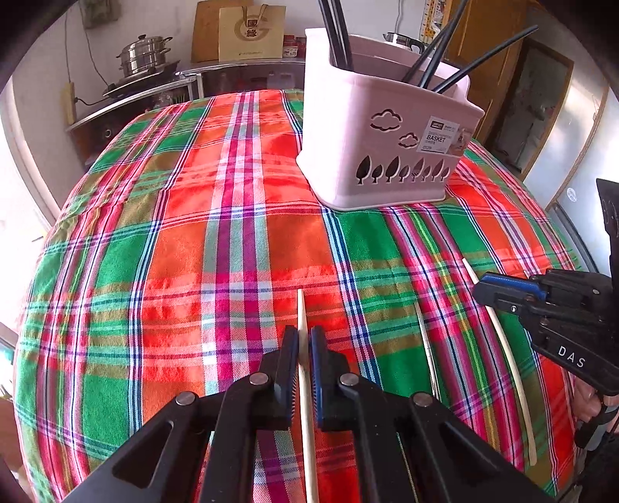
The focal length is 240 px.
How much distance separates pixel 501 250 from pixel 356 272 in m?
0.173

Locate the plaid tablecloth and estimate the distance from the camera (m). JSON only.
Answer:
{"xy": [231, 231], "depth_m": 0.160}

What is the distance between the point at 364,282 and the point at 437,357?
0.225 ft

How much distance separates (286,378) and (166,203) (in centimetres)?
17.6

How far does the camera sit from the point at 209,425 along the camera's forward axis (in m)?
0.060

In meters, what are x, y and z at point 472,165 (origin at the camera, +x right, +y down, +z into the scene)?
(0.267, -0.170, 0.286)

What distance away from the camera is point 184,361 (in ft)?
0.364

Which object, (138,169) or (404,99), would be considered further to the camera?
(138,169)

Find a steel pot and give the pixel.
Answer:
(144, 53)

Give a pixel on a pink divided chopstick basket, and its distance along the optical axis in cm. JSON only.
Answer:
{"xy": [387, 128], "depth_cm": 13.5}

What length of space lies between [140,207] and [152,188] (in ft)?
0.089

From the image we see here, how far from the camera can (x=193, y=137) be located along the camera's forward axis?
250mm

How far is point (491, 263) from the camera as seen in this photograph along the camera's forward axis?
173 mm

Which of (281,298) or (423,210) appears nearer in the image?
(281,298)

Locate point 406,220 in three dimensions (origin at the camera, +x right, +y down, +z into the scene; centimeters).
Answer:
(8.5, -4.3, 18.6)

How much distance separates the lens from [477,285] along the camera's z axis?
0.145 meters

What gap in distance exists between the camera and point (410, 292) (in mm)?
149

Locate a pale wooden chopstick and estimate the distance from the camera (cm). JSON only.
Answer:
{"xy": [303, 309], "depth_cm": 13.5}

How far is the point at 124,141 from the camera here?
254mm

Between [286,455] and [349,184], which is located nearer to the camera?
[286,455]

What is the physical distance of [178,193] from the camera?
181 millimetres

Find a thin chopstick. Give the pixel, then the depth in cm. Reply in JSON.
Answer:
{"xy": [427, 344], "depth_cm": 12.8}
